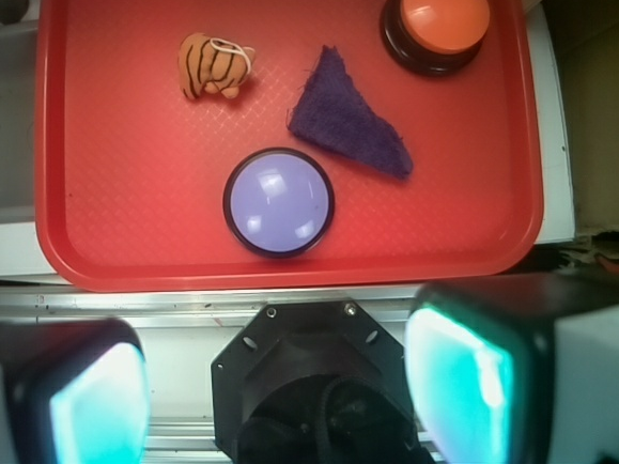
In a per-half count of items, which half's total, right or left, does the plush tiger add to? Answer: Left
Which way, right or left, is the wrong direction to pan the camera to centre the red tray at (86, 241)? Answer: Right
